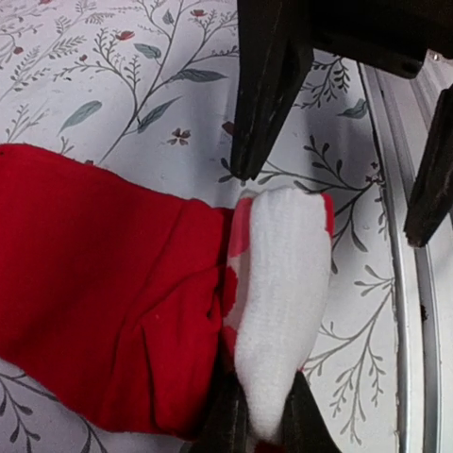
Distance from the fingertips to the red sock at pixel 93,269: 2.7 inches.
